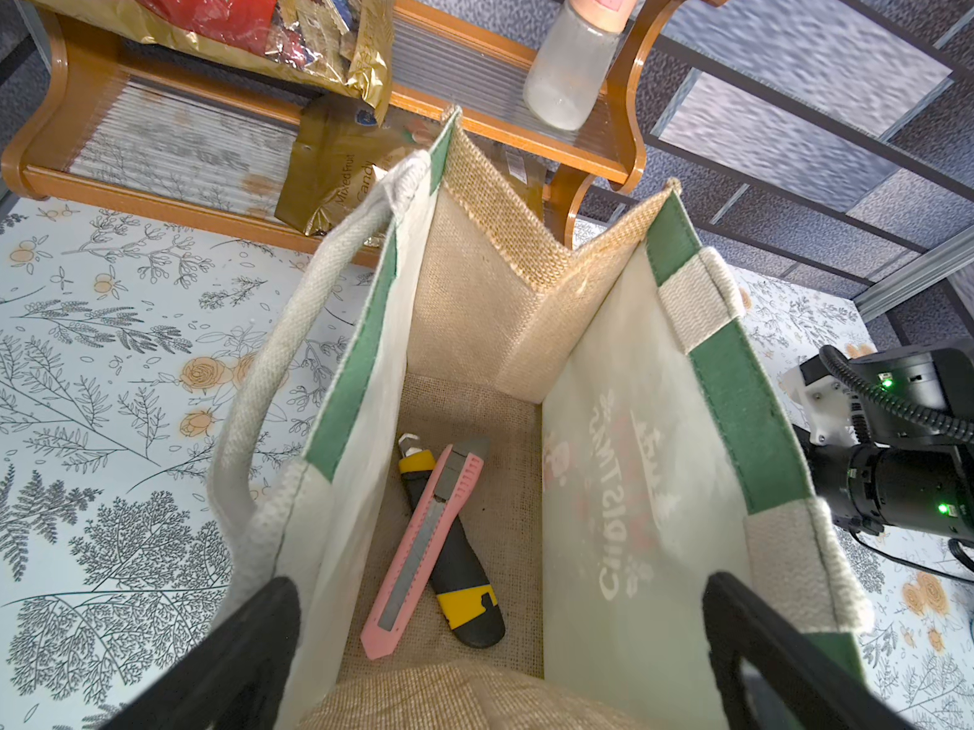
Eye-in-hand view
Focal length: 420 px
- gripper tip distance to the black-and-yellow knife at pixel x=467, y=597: 9 inches.
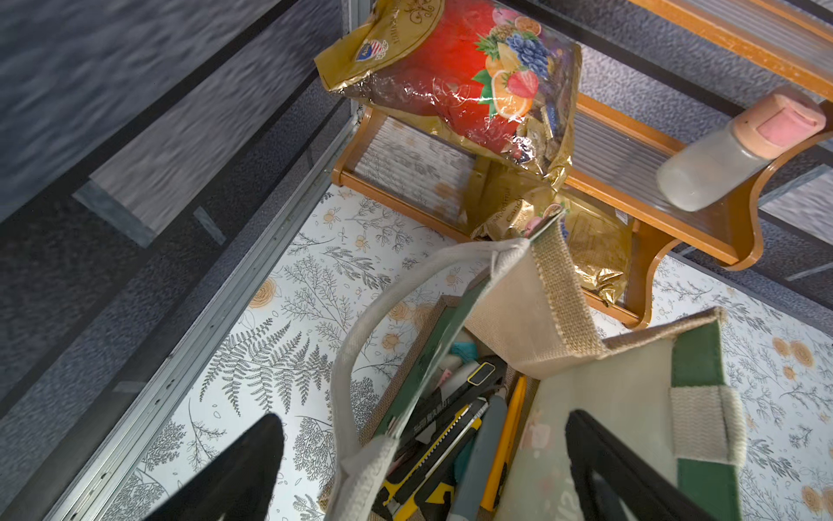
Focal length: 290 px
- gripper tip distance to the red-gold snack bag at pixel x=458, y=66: 11 inches.
